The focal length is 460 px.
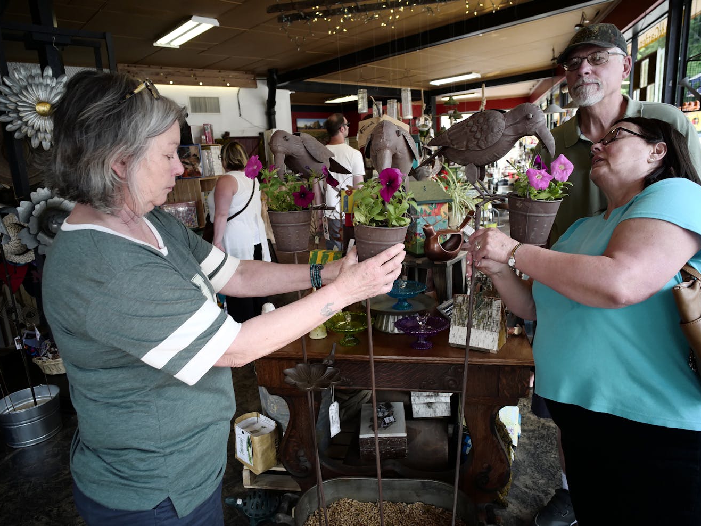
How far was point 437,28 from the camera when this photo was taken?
6276 millimetres

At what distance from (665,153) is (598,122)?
0.68 meters

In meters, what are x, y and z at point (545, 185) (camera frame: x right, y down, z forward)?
(0.50, -0.20, 1.17)

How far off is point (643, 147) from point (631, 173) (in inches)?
2.6

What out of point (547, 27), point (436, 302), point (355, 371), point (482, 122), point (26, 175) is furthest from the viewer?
point (547, 27)

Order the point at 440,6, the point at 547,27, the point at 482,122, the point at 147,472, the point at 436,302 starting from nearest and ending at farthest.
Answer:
the point at 147,472, the point at 482,122, the point at 436,302, the point at 440,6, the point at 547,27

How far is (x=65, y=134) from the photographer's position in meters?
1.02

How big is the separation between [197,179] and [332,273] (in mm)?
5988

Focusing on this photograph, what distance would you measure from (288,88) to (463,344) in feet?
26.8

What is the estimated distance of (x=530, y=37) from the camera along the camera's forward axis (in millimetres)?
7201

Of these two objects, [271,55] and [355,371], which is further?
[271,55]

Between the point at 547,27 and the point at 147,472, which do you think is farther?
the point at 547,27

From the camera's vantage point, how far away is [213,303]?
104 centimetres

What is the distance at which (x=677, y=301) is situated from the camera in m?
1.01

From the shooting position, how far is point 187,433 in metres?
1.12

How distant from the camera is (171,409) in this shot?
1.08 metres

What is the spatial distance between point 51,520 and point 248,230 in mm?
2073

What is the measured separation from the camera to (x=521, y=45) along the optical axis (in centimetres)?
779

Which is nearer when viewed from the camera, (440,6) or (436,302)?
(436,302)

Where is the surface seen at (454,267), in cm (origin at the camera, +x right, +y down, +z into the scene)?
(54, 2, 238)

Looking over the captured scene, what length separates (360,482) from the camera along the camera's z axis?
202cm

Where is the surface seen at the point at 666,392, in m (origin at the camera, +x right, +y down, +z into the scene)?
(0.76, 0.31, 1.09)

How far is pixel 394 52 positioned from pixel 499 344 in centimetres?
613
